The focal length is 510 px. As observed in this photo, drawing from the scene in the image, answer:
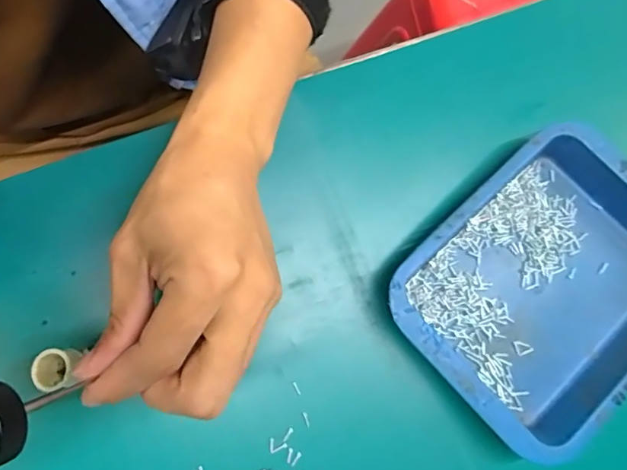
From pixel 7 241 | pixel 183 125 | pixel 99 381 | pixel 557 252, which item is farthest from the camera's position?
pixel 557 252

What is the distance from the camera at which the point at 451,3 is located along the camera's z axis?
63.5cm

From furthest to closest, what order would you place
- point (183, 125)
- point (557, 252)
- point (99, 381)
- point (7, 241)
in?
point (557, 252), point (7, 241), point (183, 125), point (99, 381)

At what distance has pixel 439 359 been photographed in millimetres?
273

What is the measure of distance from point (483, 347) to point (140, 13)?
10.46 inches

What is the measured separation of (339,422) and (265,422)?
0.040 m

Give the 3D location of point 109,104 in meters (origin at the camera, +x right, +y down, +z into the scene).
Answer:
(-0.173, -0.110, 0.403)

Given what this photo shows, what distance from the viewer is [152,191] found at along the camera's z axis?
20.5cm

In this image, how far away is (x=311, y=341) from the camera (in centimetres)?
28.8

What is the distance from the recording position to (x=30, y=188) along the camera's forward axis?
0.288 metres

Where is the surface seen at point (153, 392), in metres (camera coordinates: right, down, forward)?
(-0.063, 0.061, 0.196)

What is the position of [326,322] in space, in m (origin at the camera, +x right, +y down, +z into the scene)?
(0.005, 0.048, 0.291)

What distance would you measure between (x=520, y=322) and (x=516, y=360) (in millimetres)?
20

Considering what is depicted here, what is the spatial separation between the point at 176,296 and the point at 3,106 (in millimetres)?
263

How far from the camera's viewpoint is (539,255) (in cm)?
31.3

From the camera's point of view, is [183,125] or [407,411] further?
[407,411]

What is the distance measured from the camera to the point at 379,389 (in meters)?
0.294

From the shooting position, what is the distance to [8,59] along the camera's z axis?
308 mm

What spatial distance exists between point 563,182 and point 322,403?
18.9 cm

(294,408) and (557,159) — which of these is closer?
(294,408)

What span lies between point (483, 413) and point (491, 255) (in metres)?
0.084

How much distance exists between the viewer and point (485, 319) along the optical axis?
0.302 metres

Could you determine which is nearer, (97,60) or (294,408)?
(294,408)
